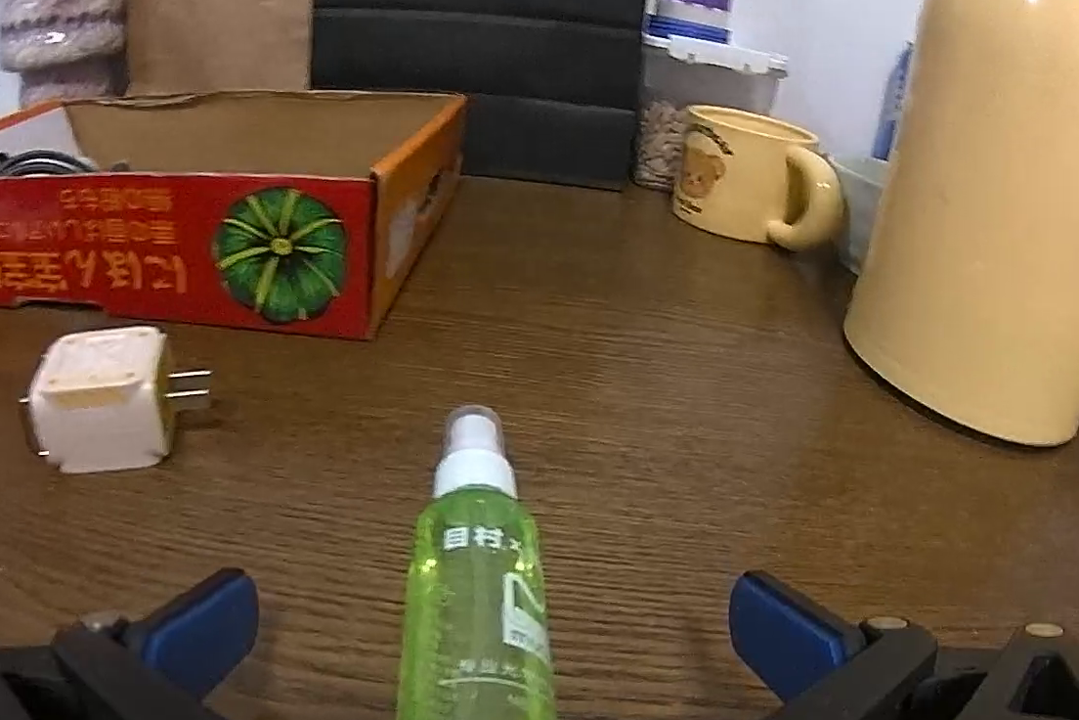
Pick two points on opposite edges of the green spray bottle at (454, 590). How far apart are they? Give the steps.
True span ≈ 2.5 cm
Edge pixels: (406, 591), (544, 589)
Span in pixels = √((544 - 406)² + (591 - 589)²) = 138 px
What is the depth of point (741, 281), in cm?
40.0
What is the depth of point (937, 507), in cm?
23.4
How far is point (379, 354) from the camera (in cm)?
29.6
